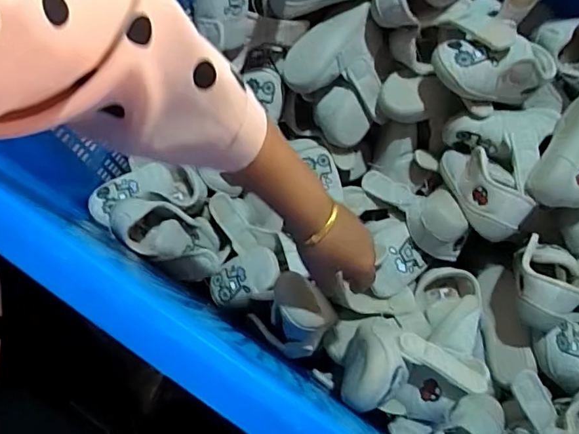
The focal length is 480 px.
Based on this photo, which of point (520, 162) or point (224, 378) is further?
point (520, 162)

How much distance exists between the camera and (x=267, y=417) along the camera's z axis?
21.0 cm

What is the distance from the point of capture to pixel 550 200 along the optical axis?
1.813 feet

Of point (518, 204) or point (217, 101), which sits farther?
point (518, 204)

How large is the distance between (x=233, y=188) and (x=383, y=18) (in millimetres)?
295

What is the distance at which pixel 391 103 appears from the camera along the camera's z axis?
626 mm

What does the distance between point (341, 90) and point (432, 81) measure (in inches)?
4.68

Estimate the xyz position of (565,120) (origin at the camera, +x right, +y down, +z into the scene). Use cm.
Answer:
(32.0, -11.1, 56.0)

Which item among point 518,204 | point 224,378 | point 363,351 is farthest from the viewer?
point 518,204

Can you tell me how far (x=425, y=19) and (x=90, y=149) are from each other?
43.4 cm

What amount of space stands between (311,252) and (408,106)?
0.299 m

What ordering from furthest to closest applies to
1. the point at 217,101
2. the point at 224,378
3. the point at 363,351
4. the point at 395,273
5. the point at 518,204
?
the point at 395,273, the point at 518,204, the point at 363,351, the point at 217,101, the point at 224,378

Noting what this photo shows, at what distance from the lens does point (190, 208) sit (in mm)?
652

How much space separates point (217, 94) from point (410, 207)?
0.408 metres

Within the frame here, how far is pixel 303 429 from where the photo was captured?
0.210 meters

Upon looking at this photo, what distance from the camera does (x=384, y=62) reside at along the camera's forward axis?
65.5 centimetres

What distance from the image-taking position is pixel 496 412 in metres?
0.559

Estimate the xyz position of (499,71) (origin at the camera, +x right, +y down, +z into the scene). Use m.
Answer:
(0.244, -0.169, 0.563)

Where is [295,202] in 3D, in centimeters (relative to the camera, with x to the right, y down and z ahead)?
(0.4, -1.1, 36.9)

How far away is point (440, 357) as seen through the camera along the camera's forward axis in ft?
1.596

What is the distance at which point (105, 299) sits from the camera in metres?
0.219

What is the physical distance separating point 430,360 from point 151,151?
1.113 ft

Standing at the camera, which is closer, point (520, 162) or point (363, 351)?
point (363, 351)
